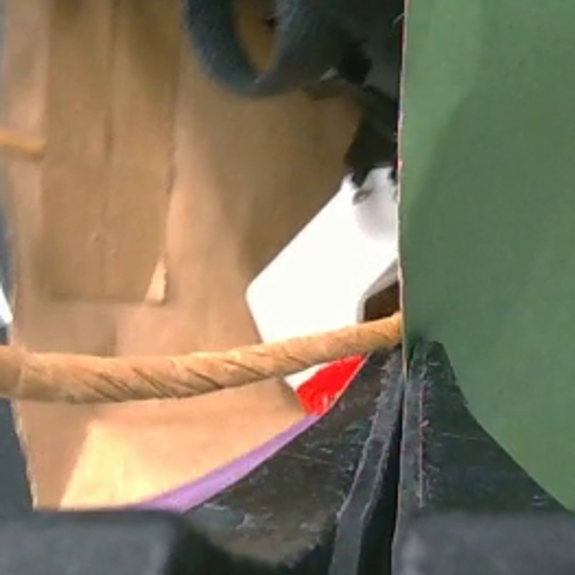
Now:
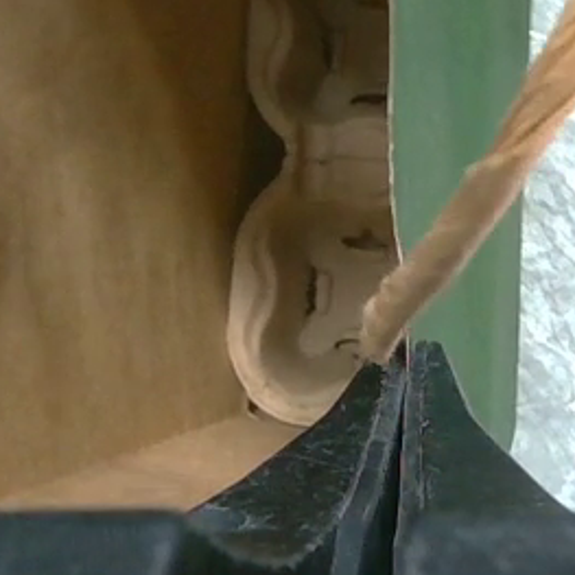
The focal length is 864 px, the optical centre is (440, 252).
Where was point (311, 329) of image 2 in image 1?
out of view
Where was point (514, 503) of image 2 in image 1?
on the gripper
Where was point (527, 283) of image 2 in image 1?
out of view
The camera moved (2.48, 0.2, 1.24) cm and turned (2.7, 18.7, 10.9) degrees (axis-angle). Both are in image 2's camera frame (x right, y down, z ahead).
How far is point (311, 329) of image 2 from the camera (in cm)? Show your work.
Match in image 1: out of view, so can't triangulate
Estimated depth ≈ 36.4 cm
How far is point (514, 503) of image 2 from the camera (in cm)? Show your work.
Match in image 1: it moves with the camera, so can't triangulate
Estimated depth ≈ 8.0 cm
